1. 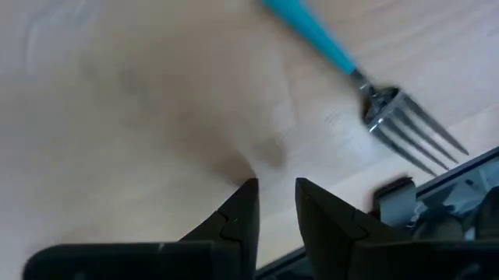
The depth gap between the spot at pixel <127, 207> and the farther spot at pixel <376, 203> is 5 cm.
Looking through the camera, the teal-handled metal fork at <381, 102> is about 11 cm away.
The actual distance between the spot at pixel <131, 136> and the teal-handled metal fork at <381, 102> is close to 10 cm.
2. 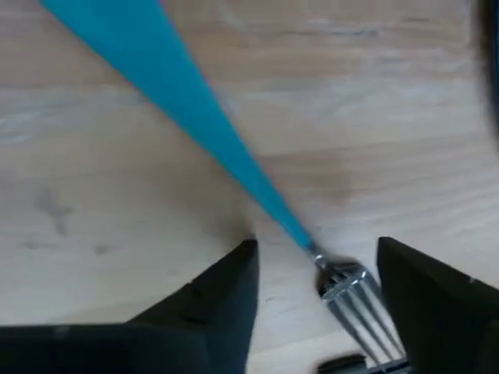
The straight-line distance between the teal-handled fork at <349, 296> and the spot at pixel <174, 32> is 11 cm.
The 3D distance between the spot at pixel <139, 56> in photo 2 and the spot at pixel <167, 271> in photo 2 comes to 6 cm.
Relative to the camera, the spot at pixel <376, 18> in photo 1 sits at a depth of 9 cm.
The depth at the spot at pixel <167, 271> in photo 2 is 10 cm.
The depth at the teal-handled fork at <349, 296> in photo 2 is 12 cm.
